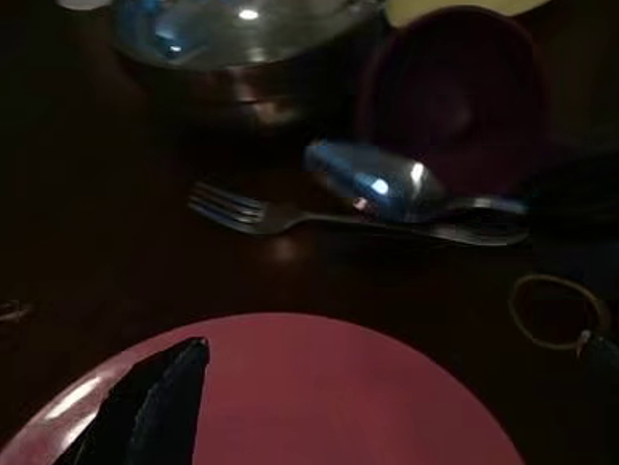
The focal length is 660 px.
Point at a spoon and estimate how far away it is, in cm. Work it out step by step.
Pixel: (393, 186)
Opposite edges: (402, 222), (421, 164)
Span in pixels = sqrt((421 - 402)^2 + (222 - 164)^2) = 61 px
Physical span: about 2.6 cm
Distance from the camera = focal length * physical span / span in pixels = 660 * 2.6 / 61 = 28.1 cm
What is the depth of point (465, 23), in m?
0.318
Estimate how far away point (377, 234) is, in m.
0.329
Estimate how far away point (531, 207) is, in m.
0.269
